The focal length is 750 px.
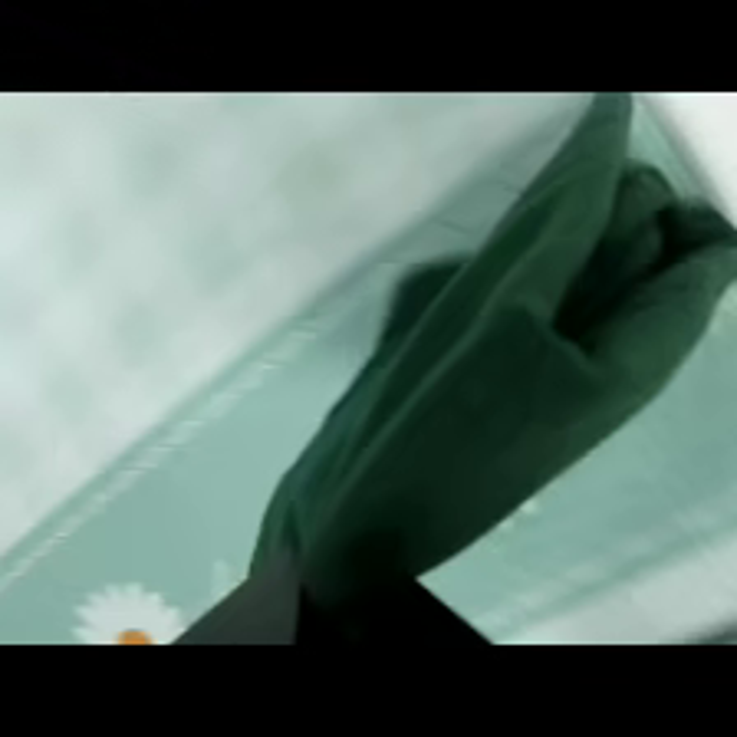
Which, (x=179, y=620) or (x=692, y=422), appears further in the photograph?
(x=179, y=620)

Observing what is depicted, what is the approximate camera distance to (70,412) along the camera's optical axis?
1.961ft

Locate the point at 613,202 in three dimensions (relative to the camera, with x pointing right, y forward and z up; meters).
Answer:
(0.156, 0.402, 0.110)

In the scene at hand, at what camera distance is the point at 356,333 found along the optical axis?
1.620ft

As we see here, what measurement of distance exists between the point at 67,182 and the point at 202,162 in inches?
4.39

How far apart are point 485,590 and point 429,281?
210 mm

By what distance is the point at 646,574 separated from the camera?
18.33 inches

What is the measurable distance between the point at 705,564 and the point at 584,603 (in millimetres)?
77

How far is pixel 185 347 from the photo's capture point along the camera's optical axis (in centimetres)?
54.5

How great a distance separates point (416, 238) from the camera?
1.527ft

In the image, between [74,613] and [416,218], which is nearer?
[416,218]

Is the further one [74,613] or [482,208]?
[74,613]

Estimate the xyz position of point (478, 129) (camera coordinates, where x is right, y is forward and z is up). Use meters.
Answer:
(0.092, 0.437, 0.162)

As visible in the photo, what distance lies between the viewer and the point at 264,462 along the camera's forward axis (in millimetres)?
544

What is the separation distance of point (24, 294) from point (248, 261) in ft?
0.636

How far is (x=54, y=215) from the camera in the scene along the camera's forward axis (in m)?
0.556

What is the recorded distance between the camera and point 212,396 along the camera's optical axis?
1.794 ft

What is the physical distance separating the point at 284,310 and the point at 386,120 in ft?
0.449

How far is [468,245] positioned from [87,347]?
0.981 feet

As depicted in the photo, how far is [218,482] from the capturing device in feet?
1.846

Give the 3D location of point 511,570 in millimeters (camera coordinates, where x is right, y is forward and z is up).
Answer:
(126, 496, -106)
